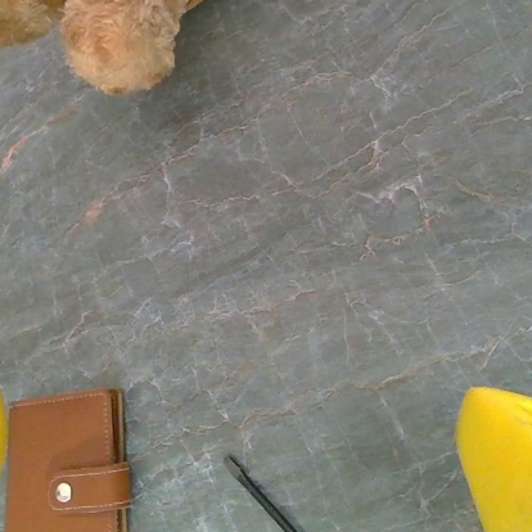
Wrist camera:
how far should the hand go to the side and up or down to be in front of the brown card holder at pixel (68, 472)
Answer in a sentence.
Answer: Lining up the fingers on the brown card holder means moving them 8.9 centimetres to the left and 17.0 centimetres down.
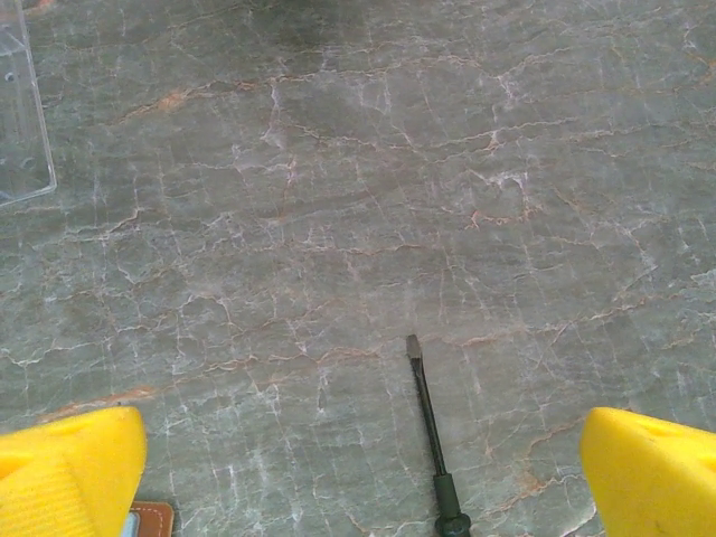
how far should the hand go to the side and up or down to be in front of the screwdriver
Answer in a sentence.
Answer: Lining up the fingers on the screwdriver means moving them 4.2 centimetres to the right and 11.0 centimetres down.
